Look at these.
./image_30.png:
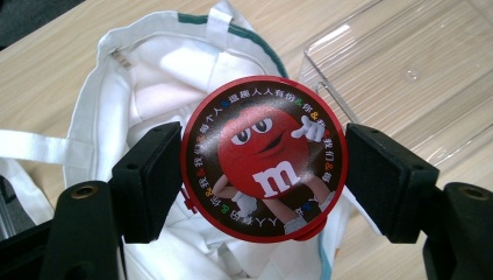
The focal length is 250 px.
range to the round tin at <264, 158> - 10 cm
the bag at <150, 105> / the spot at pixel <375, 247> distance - 30 cm
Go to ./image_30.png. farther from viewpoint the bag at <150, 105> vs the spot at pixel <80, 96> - the bag at <150, 105>
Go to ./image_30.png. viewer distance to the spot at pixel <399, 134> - 30 cm
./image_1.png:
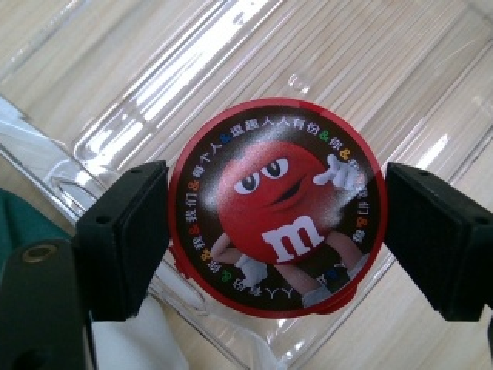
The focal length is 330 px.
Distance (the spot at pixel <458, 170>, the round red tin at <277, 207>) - 17 cm
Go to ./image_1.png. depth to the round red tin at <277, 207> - 9 cm
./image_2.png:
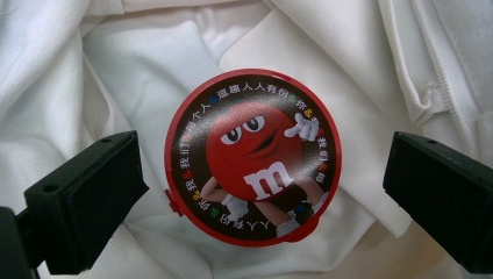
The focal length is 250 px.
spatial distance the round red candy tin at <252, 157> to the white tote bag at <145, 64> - 11 cm
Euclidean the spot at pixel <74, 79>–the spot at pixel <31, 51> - 2 cm
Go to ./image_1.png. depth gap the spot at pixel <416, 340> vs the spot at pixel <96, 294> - 12 cm
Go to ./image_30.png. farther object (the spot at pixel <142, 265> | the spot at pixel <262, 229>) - the spot at pixel <142, 265>
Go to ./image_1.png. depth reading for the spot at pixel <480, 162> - 21 cm
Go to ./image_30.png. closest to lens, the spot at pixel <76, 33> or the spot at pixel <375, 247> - the spot at pixel <375, 247>
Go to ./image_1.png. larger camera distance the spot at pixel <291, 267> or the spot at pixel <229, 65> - the spot at pixel <229, 65>
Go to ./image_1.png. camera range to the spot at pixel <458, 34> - 22 cm
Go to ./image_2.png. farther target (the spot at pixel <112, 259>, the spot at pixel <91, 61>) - the spot at pixel <91, 61>
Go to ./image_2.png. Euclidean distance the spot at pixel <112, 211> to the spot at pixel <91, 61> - 13 cm
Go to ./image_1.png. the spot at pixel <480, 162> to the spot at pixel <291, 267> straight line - 19 cm
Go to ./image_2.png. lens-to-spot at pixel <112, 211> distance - 7 cm
